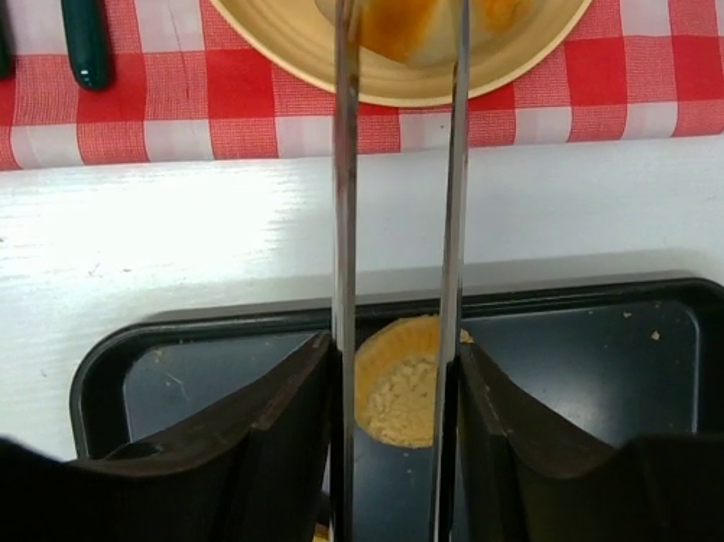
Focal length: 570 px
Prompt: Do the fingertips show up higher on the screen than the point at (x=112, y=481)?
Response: yes

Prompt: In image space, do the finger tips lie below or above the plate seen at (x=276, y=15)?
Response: below

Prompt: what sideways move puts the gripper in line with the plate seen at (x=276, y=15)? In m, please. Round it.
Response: left: 0.06 metres

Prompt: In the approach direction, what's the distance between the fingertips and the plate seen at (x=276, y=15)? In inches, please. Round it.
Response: ~6 inches

